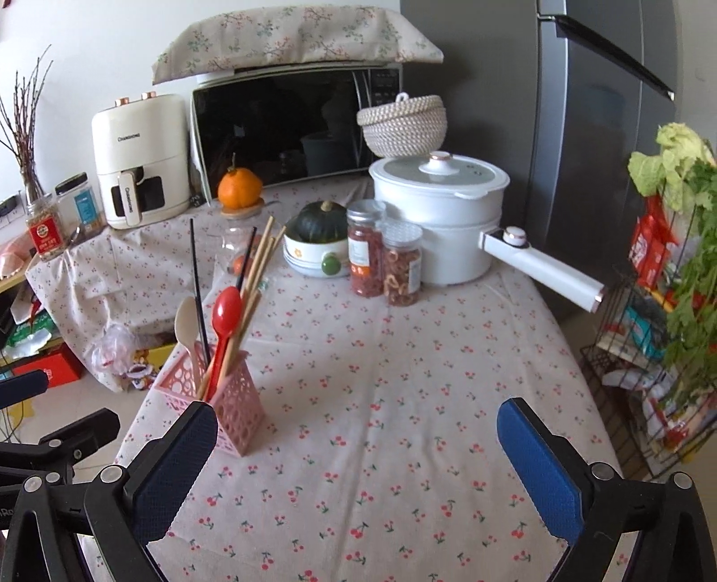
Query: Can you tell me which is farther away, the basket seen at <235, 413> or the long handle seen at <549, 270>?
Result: The long handle
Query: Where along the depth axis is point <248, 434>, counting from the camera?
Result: 33.0 cm
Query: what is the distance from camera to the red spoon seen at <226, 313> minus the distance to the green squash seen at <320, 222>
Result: -30.5 cm
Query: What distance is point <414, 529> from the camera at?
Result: 25.0 cm
